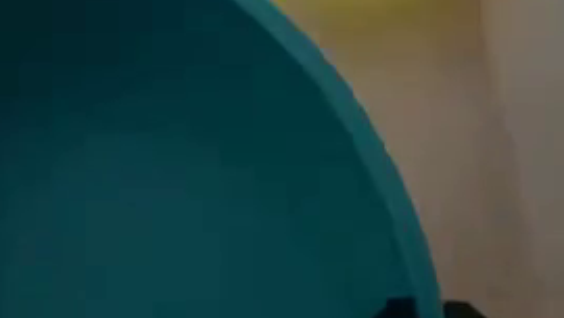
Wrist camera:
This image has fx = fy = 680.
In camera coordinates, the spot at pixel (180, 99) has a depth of 5.1 in.
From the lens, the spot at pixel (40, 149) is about 5.7 in away.
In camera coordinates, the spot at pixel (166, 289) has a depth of 5.5 in.
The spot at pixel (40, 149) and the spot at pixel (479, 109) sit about 6.9 in from each other.
